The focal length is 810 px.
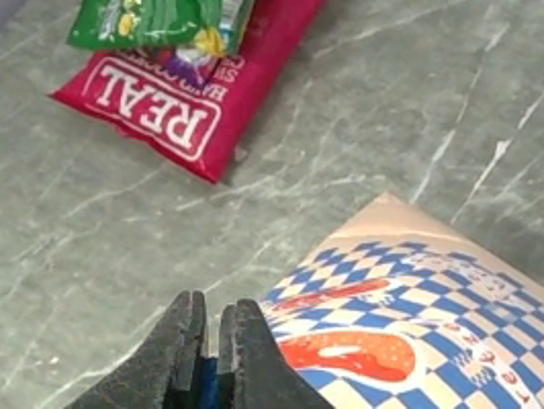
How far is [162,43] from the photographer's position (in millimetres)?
653

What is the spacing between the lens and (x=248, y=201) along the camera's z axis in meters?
0.643

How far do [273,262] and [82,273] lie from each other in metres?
0.160

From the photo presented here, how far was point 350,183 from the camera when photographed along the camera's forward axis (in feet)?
2.060

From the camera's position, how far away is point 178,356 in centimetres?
11.6

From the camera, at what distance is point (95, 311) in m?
0.630

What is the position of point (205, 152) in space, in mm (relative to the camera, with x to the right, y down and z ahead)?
(-53, -41, 636)

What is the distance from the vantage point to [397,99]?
2.145 ft

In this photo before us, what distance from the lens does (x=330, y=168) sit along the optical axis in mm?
639

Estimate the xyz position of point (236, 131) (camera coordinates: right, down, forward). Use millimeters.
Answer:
(-29, -58, 650)

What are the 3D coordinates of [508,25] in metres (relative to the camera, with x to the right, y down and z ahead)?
(0.192, -0.146, 0.662)

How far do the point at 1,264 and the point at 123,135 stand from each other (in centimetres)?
15.3

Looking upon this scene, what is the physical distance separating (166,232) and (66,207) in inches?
3.97

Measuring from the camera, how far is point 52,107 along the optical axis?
74.7 cm

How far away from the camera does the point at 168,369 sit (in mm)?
107
